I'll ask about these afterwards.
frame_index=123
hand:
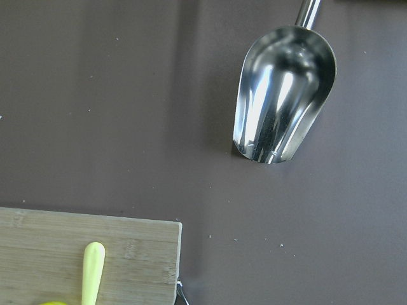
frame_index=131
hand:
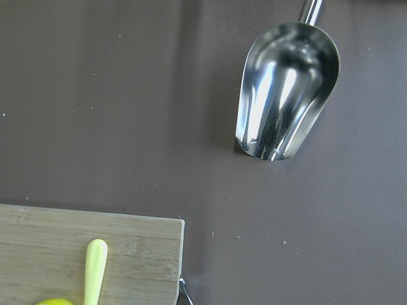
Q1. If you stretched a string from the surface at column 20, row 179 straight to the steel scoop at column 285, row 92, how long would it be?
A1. About 33.1 centimetres

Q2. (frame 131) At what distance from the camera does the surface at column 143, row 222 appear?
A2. About 32.6 centimetres

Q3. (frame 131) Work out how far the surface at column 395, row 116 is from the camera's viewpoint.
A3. About 33.5 centimetres

